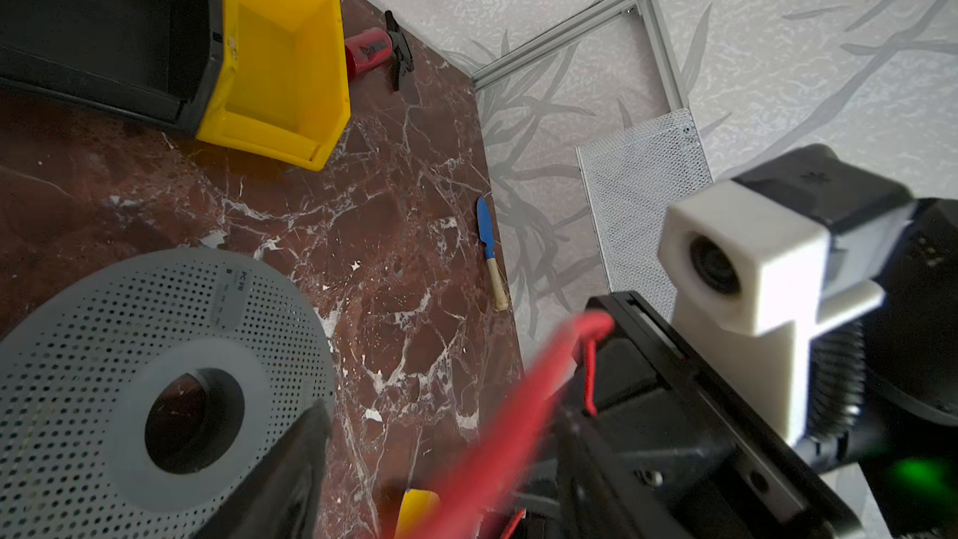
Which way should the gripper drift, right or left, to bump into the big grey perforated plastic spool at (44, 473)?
left

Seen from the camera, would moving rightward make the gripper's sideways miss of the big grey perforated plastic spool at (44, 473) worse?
yes

